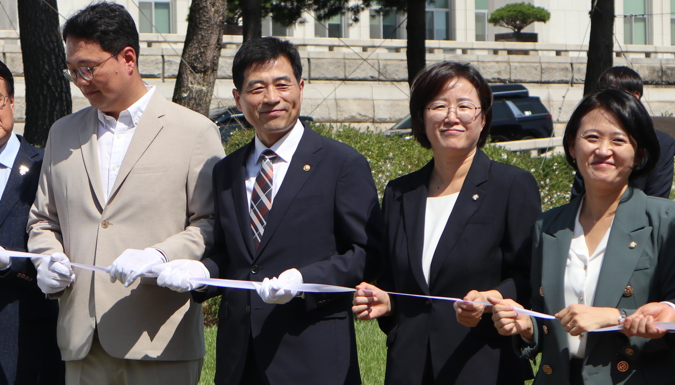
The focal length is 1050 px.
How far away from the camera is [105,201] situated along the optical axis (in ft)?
12.5

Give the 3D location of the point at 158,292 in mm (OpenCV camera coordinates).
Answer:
(-650, 364, 3780)

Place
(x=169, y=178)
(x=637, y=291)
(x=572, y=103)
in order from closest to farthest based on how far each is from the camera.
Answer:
(x=637, y=291), (x=169, y=178), (x=572, y=103)

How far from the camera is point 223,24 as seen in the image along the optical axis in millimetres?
10143

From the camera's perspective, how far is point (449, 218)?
11.7 feet

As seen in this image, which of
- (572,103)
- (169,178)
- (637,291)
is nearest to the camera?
(637,291)

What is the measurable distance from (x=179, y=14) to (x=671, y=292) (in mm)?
28901

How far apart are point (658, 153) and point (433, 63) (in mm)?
891

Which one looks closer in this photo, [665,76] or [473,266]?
[473,266]

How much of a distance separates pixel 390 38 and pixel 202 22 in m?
17.0

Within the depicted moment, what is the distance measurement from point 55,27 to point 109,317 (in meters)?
7.90

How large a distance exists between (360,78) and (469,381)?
22068 millimetres

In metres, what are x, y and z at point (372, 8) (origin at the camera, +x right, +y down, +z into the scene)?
(0.68, -3.64, 20.63)

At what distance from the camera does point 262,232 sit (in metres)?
3.69

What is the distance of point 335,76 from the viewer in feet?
82.3

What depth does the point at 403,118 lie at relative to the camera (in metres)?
23.6

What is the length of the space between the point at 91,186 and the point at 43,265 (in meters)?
0.34

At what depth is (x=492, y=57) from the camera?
2848 cm

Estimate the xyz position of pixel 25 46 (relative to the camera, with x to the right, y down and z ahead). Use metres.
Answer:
(-3.39, -1.59, 11.23)

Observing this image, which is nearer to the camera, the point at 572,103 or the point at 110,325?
the point at 110,325

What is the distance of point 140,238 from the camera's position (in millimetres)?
3773

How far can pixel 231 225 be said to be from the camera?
12.2 feet
